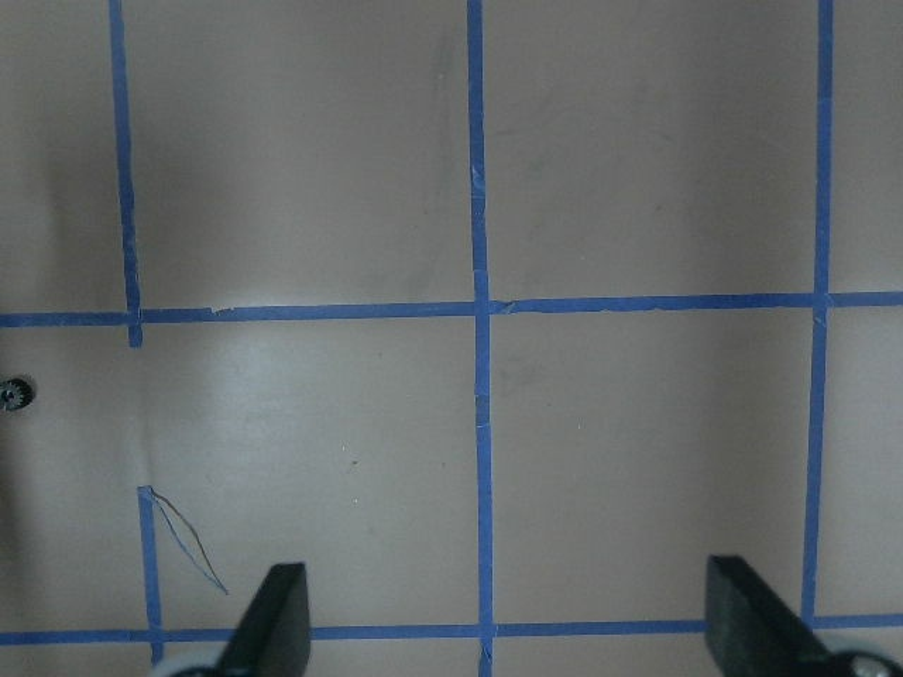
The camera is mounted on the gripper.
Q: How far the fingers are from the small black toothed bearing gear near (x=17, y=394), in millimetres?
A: That's about 442 mm.
